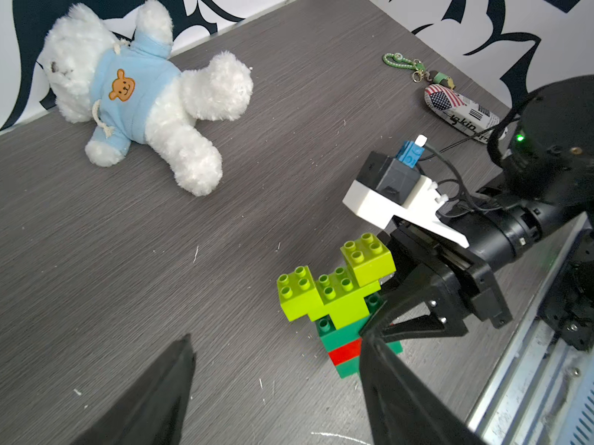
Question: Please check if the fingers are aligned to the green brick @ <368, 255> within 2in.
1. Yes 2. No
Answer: 2

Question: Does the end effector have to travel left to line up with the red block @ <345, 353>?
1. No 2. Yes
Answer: 1

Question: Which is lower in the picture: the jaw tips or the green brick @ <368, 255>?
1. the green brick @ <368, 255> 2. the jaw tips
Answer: 2

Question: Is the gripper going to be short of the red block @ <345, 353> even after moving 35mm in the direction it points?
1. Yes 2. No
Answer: 1

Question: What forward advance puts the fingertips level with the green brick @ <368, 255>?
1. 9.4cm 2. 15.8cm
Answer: 1

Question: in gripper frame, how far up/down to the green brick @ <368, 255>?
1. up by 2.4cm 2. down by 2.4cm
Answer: 2

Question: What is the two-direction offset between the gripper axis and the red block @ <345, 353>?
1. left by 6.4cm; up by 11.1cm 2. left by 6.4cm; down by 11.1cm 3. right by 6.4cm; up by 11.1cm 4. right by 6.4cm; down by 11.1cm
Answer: 4

